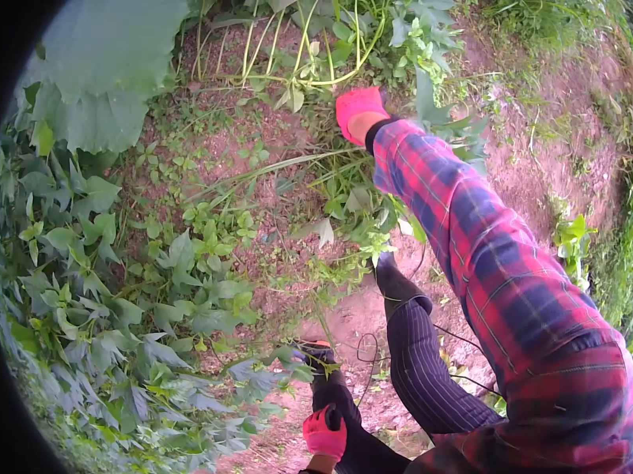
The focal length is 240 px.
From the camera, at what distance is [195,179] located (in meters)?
0.453

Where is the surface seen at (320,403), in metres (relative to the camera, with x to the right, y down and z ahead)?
(-0.006, 0.449, 0.549)

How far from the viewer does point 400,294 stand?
59.4cm

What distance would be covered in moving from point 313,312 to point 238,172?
49.9 centimetres

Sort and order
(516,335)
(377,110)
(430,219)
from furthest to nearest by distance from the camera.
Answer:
(377,110)
(430,219)
(516,335)

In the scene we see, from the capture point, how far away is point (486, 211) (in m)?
0.170

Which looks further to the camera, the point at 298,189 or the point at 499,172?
the point at 499,172

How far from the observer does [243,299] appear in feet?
1.518

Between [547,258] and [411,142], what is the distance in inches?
7.58

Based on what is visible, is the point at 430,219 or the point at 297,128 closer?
the point at 430,219

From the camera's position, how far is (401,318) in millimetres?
509

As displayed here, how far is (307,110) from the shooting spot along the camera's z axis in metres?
0.435

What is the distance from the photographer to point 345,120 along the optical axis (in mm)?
382

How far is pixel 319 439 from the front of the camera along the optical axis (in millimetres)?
374

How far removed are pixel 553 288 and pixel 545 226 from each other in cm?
98.1

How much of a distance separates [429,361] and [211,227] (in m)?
0.470

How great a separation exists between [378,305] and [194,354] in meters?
0.662

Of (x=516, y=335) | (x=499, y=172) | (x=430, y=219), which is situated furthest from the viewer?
(x=499, y=172)

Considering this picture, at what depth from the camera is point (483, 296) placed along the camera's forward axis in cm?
14.8

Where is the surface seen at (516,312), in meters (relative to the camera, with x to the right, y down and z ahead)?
(0.132, 0.053, 0.117)

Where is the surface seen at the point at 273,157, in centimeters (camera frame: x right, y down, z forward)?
(-8.8, -15.4, 45.4)

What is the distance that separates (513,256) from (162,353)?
0.494m

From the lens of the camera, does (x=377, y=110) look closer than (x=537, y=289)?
No
